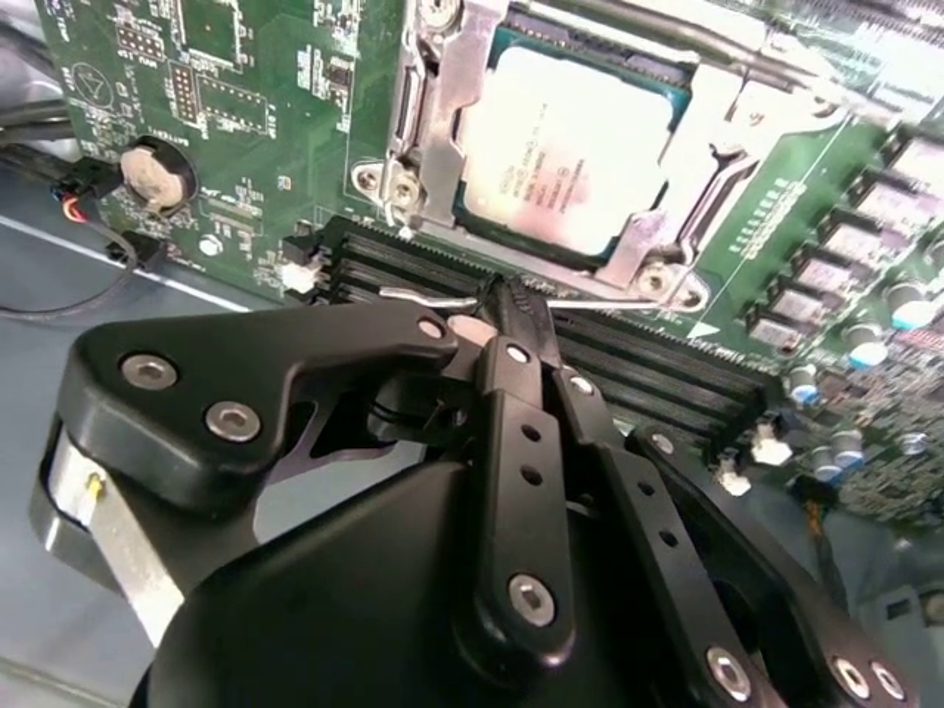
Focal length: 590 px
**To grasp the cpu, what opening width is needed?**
About 0.047 m, judging by the image.

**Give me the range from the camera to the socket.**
I'd say 0.132 m.

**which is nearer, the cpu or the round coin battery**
The cpu is in front.

